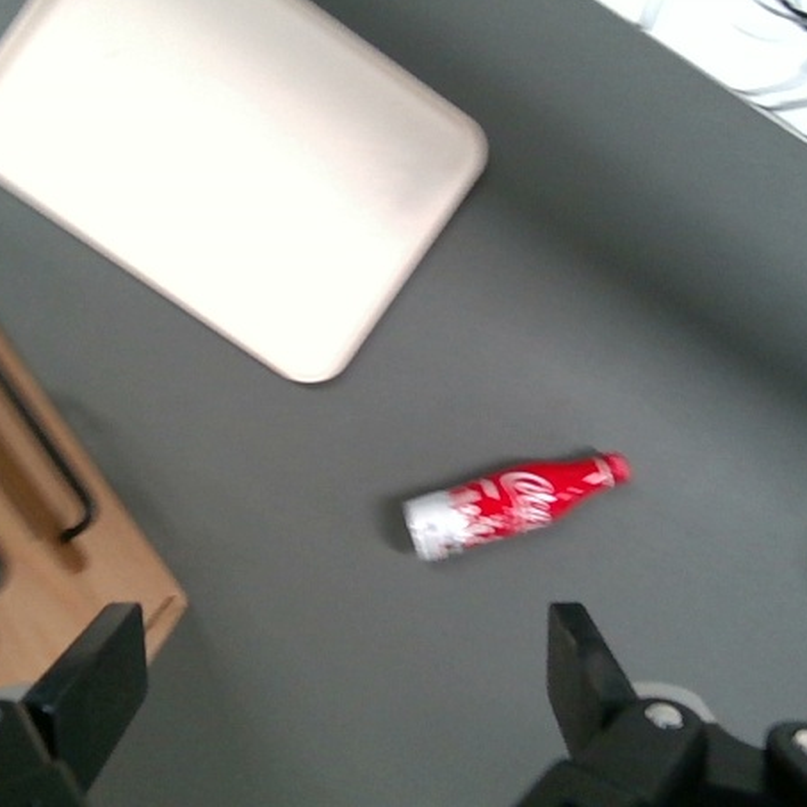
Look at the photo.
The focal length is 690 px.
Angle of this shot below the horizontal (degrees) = 83°
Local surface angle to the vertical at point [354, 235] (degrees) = 90°
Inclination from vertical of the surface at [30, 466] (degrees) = 8°
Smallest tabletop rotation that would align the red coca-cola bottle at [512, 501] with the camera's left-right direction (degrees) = 17°
